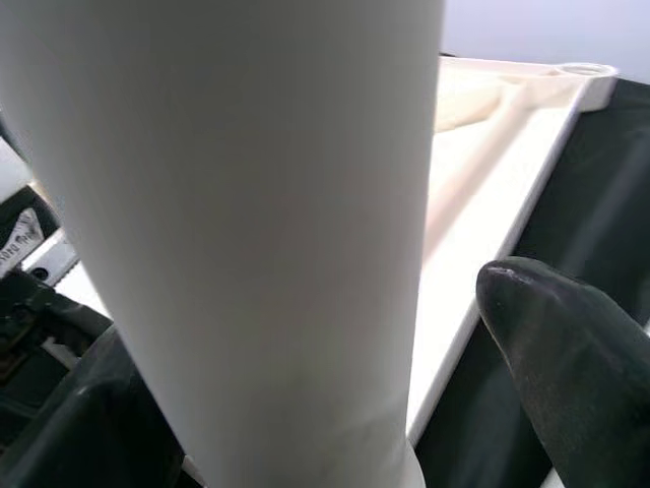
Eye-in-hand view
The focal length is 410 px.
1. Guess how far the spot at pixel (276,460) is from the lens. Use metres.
0.063 m
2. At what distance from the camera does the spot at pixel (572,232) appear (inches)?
12.4 in
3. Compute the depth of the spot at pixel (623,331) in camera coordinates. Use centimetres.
6.4 cm
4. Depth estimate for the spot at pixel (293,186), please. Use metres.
0.049 m
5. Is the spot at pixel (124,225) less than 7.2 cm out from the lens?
yep
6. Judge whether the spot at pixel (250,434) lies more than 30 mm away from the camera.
yep
